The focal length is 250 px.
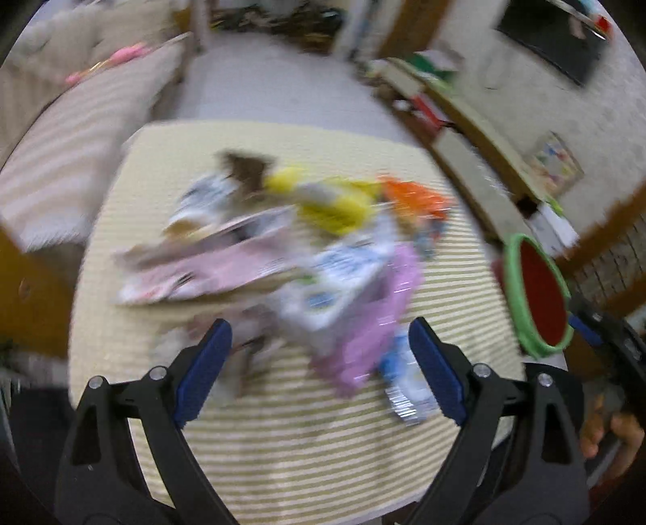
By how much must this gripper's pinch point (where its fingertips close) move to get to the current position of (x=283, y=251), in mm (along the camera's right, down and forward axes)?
(-24, -36, 23)

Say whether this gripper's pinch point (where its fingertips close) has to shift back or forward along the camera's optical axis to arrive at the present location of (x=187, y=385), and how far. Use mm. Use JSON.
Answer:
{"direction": "back", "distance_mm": 67}

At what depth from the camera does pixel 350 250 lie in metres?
0.207

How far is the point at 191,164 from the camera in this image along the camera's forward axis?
0.884ft

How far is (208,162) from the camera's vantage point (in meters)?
0.278

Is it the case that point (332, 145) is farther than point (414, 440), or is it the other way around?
point (332, 145)

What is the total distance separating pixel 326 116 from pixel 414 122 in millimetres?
629

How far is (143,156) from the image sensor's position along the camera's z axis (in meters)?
0.257

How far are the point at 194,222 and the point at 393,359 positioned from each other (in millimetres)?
178

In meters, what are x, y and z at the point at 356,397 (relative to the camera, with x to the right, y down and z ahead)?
(0.029, 0.122, 0.184)

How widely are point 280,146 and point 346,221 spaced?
0.630 ft

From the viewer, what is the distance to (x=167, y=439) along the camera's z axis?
0.040 metres

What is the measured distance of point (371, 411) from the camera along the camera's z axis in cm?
18.0

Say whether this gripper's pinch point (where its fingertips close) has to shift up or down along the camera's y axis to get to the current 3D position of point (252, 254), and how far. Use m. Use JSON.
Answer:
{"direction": "up", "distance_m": 0.034}

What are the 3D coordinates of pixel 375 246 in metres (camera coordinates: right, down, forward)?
(0.046, -0.005, 0.209)

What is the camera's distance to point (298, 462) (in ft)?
0.468

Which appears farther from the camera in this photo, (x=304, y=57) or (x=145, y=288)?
(x=304, y=57)

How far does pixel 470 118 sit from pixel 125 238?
5.045 feet

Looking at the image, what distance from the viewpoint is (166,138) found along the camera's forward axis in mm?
285

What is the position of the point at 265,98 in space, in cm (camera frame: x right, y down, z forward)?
(-35.6, -97.2, 131.4)

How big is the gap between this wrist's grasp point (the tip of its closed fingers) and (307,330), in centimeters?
3.4

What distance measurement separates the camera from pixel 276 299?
17.2 cm

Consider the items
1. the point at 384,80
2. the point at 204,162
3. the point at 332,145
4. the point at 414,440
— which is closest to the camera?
the point at 414,440

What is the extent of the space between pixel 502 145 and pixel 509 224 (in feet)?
1.500

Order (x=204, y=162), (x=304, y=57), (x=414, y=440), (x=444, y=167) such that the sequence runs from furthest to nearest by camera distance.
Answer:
(x=304, y=57), (x=444, y=167), (x=204, y=162), (x=414, y=440)

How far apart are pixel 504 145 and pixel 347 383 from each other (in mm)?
1506

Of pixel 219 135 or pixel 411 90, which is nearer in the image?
pixel 219 135
